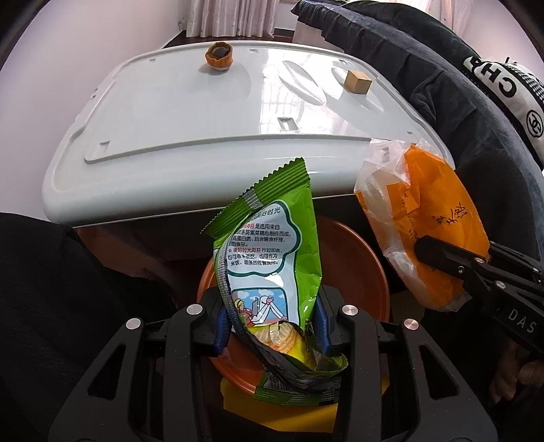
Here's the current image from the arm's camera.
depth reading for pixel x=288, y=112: 24.1 centimeters.
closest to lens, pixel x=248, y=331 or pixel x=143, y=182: Pixel x=248, y=331.
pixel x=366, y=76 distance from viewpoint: 29.5 centimeters.
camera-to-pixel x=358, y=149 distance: 22.8 centimeters.
